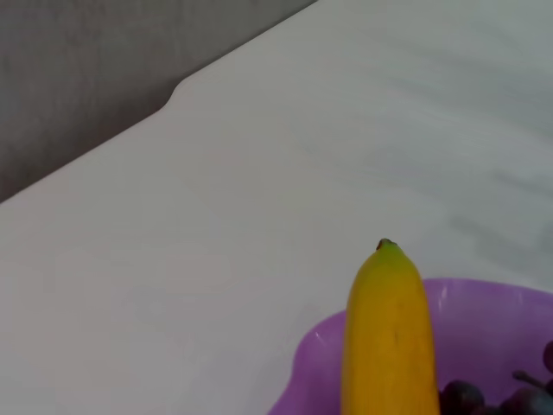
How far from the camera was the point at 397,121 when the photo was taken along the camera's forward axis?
45.8 cm

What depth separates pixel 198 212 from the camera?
39.9cm

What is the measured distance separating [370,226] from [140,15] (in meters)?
0.284

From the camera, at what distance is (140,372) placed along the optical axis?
0.309 m

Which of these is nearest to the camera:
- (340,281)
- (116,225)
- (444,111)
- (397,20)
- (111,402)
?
(111,402)

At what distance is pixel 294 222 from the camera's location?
38.3 centimetres

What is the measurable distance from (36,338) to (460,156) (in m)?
0.332

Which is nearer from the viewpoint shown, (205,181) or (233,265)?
(233,265)

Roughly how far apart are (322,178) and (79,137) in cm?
23.5

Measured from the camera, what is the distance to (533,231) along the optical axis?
1.177 feet

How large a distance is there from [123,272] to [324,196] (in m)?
0.156

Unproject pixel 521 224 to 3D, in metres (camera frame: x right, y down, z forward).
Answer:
(0.172, 0.010, 0.364)

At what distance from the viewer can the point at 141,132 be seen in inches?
18.84

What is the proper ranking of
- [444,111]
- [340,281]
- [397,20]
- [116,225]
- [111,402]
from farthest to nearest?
[397,20] → [444,111] → [116,225] → [340,281] → [111,402]

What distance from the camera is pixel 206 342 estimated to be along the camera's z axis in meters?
0.318

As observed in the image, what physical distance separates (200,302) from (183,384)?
0.056 metres

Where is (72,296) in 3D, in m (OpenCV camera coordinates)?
(-0.132, 0.058, 0.353)

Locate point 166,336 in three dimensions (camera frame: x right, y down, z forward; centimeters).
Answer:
(-6.4, 7.8, 32.4)

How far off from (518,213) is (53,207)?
0.346 metres

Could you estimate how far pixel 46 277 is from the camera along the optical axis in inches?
14.45

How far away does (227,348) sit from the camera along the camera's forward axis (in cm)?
31.4

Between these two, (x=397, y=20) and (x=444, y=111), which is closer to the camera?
(x=444, y=111)

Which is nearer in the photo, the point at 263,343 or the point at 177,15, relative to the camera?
the point at 263,343
